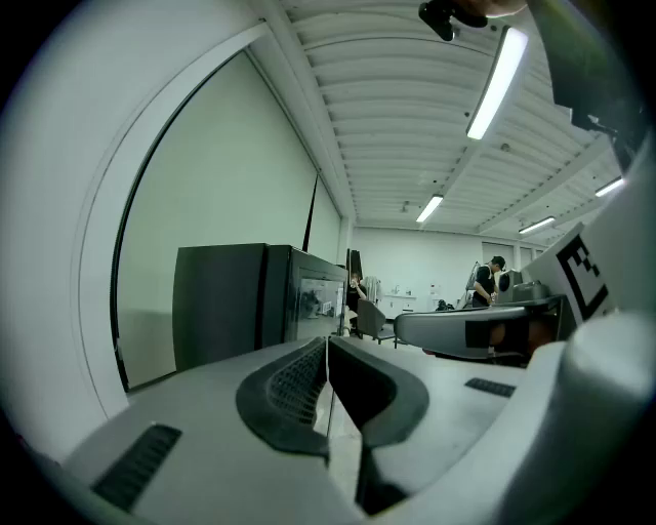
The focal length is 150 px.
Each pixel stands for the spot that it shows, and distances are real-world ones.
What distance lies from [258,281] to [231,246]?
9.7cm

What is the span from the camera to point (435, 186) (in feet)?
8.436

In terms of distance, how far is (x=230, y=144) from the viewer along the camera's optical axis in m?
0.750

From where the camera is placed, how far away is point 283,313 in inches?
8.17

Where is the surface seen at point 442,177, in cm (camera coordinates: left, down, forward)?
(-213.1, -155.0, 227.3)

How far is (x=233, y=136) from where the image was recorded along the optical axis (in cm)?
75.3

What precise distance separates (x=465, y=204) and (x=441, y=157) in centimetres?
181.6

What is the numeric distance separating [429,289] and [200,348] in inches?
198.30

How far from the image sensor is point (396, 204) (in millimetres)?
3576

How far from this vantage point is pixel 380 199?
3460 millimetres

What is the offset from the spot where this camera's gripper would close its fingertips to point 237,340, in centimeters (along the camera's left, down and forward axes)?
(16.6, 8.7, 12.3)

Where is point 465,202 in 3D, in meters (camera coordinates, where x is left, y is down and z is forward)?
(-3.219, -1.370, 2.754)

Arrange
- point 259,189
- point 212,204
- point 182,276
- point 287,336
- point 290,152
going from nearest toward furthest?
point 287,336, point 182,276, point 212,204, point 259,189, point 290,152

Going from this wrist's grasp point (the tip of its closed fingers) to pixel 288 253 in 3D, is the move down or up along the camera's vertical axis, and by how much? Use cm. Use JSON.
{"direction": "up", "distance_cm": 6.4}

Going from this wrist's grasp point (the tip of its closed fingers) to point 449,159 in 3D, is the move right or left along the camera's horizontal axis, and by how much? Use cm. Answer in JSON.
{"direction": "right", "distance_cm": 193.5}

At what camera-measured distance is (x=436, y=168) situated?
2.105 meters

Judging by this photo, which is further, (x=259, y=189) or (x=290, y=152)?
(x=290, y=152)

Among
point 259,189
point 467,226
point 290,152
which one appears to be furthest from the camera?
point 467,226

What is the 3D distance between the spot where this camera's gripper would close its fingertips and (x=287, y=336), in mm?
134

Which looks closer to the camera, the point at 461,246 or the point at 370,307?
the point at 370,307

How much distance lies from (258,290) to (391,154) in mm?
2758

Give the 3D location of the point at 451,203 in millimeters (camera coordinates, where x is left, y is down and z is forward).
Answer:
(-2928, -1366, 2948)

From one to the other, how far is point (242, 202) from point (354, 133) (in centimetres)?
186.9

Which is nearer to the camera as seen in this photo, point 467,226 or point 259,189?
point 259,189

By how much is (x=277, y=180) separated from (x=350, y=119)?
1331 millimetres

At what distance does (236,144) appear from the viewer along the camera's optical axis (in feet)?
2.602

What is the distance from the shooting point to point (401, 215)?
13.546ft
